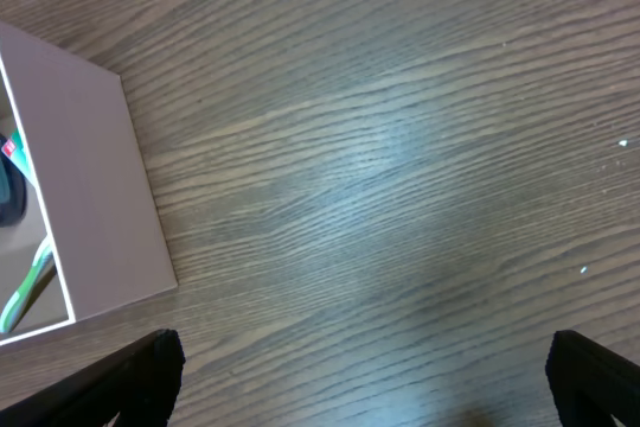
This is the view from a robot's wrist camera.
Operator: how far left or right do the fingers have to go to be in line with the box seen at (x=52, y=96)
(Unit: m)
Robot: 0.200 metres left
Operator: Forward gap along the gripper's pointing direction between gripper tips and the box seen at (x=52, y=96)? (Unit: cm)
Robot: 18.2 centimetres
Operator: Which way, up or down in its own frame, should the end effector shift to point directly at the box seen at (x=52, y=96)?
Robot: up
